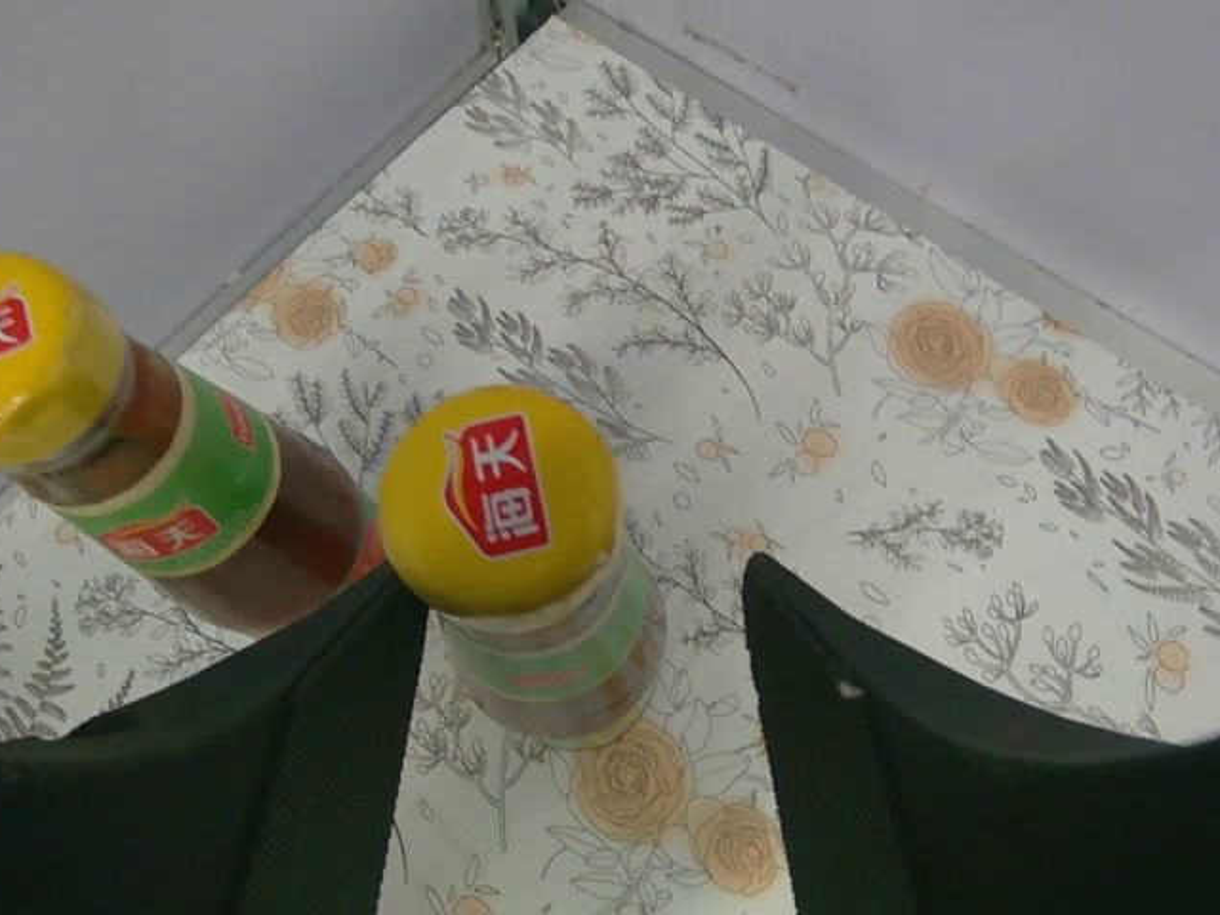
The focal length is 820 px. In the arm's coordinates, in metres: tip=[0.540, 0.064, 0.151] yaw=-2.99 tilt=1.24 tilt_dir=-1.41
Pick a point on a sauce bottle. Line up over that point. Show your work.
Sauce bottle: at (16, 382)
Going straight down, the gripper lands at: (588, 569)
Offset right in the picture ≈ -0.080 m
Offset up in the picture ≈ 0.017 m
Picture right, in the arm's axes = (cos(yaw), sin(yaw)) = (cos(-2.99), sin(-2.99)) = (-0.989, -0.151)
Picture up, in the arm's axes = (-sin(yaw), cos(yaw)) = (0.151, -0.989)
Move = offset right × picture right + offset up × picture up = -0.080 × (-0.989, -0.151) + 0.017 × (0.151, -0.989) = (0.082, -0.005) m
Goal = tip + move = (0.540, 0.064) + (0.082, -0.005) = (0.622, 0.059) m
Length of the move = √(0.082² + (-0.005)²) = 0.082 m
Lined up already (within 0.02 m)? 0.082 ≥ 0.02, so no
